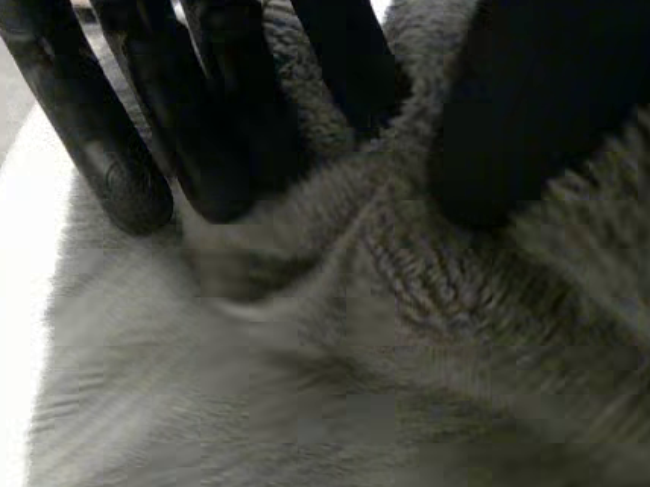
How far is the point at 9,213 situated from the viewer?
55.0 centimetres

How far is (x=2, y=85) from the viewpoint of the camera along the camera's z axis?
0.738 m

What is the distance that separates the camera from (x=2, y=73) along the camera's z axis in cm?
74.4

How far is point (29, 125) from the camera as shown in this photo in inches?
28.22

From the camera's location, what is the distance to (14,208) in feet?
1.795
